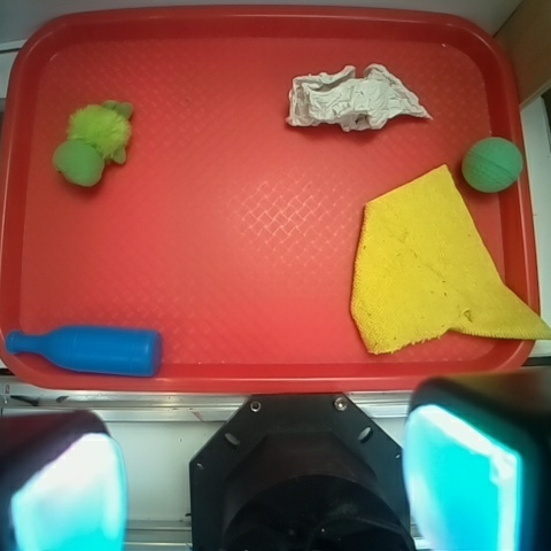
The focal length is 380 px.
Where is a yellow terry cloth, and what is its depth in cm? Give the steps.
Position in the image: (424, 270)
Edges: (363, 342), (490, 255)
Apparent span = sqrt((490 - 363)^2 + (342 - 255)^2) = 154 px
Physical span ≈ 12.3 cm
Distance from the camera = focal length * physical span / apparent span = 380 * 12.3 / 154 = 30.4 cm
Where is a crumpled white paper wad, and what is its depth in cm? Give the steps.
Position in the image: (351, 98)
Edges: (289, 102), (413, 94)
Apparent span = sqrt((413 - 289)^2 + (102 - 94)^2) = 124 px
Physical span ≈ 10.2 cm
Distance from the camera = focal length * physical span / apparent span = 380 * 10.2 / 124 = 31.3 cm
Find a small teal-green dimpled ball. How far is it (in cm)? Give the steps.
Position in the image: (491, 165)
Edges: (462, 165), (522, 165)
Apparent span = 522 - 462 = 60 px
Physical span ≈ 4.4 cm
Distance from the camera = focal length * physical span / apparent span = 380 * 4.4 / 60 = 27.9 cm
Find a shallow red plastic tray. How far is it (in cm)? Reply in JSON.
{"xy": [240, 287], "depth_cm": 29.3}
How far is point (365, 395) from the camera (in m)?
0.289
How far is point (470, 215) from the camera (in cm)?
29.7
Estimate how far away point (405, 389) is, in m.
0.275
